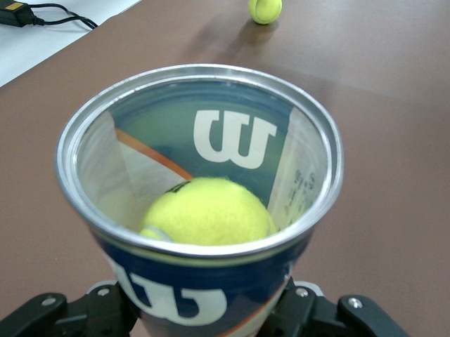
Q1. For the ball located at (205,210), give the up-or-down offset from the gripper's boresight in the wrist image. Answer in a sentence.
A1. The vertical component of the ball located at (205,210)'s offset from the gripper axis, in the wrist image, is 4.4 cm up.

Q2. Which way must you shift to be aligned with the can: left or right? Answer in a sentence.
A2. With respect to the fingers, the can is located on the left.

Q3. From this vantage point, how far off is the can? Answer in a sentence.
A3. The camera sees the can at a depth of 12.9 cm.

